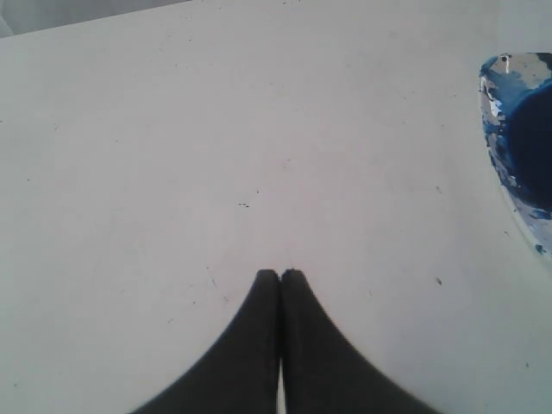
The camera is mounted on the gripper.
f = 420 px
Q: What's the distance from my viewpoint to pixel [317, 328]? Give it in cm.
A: 8.5 centimeters
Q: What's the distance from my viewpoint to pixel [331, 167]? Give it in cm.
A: 32.8 centimeters
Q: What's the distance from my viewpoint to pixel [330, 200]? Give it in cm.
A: 30.5 centimeters
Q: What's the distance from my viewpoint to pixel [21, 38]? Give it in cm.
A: 67.5 centimeters
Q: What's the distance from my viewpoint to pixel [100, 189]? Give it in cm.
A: 36.0 centimeters
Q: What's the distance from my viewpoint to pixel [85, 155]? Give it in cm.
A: 40.0 centimeters
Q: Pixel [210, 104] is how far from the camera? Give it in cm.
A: 42.6 centimeters
